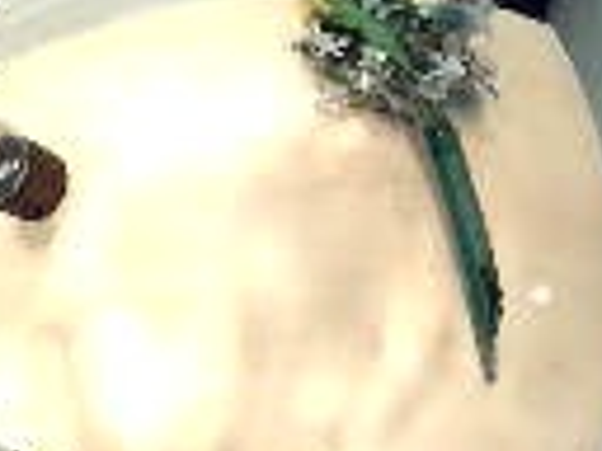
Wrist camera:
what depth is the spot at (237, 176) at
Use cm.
Looks like 46 centimeters.
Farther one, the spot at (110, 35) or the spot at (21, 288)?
The spot at (110, 35) is deeper.
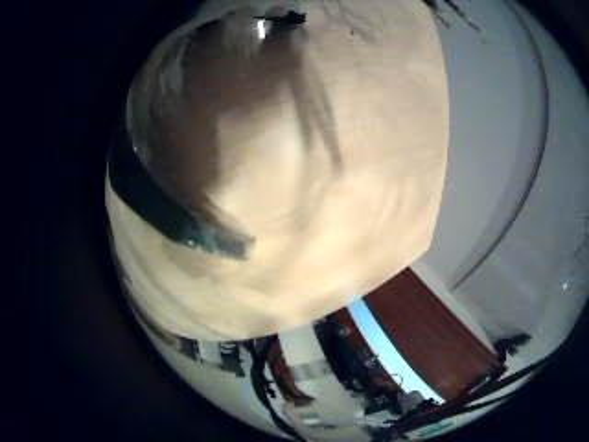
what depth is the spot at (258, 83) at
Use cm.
Looks like 5 centimeters.
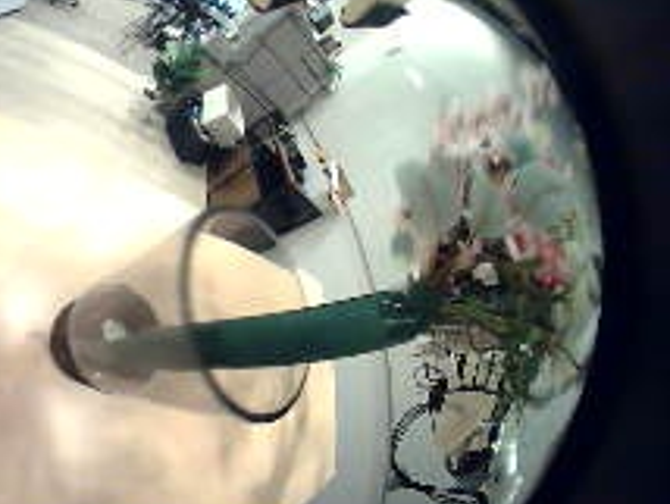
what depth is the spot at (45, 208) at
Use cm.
Looks like 13 centimeters.
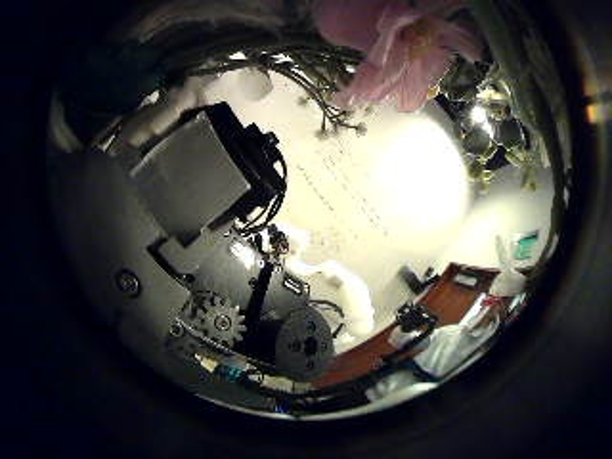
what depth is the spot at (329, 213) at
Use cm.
Looks like 116 centimeters.
